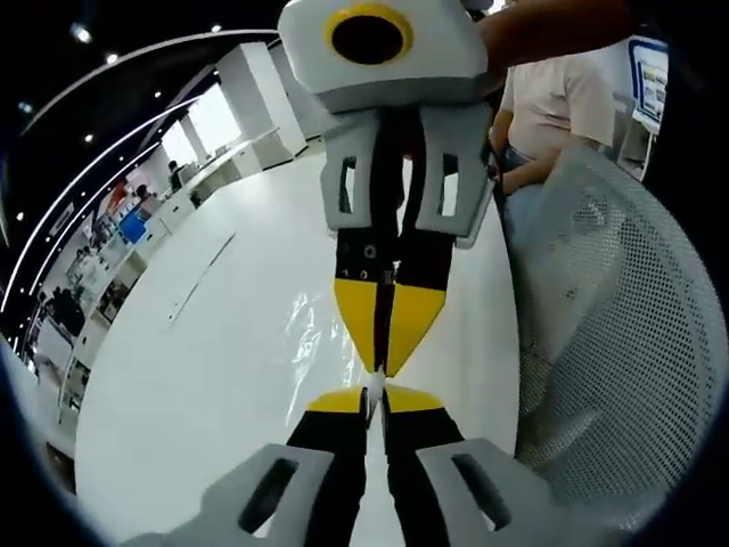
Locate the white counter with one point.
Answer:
(171,388)

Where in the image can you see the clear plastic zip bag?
(313, 325)

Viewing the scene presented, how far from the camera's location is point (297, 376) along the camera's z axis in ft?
0.79

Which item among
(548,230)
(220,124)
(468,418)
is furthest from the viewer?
(220,124)

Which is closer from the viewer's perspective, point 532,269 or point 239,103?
point 532,269

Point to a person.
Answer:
(563, 103)

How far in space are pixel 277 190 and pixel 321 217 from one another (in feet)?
1.08

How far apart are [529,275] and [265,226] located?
528 mm

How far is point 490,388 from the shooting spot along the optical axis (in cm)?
18.0

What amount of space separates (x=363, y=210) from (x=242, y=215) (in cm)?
66.3

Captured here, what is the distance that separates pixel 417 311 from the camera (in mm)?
117

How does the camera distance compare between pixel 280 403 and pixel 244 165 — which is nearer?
pixel 280 403

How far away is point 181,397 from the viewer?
9.83 inches

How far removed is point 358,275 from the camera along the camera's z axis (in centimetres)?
12.3

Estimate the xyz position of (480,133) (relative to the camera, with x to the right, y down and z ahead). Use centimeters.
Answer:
(4.9, -6.5, 8.8)

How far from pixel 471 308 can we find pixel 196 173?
454.3 centimetres

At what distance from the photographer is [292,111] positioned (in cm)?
352.5

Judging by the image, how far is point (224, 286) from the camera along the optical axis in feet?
1.32

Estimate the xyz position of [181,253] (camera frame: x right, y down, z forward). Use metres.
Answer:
(-0.645, -0.078, 0.630)

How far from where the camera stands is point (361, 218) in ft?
0.38
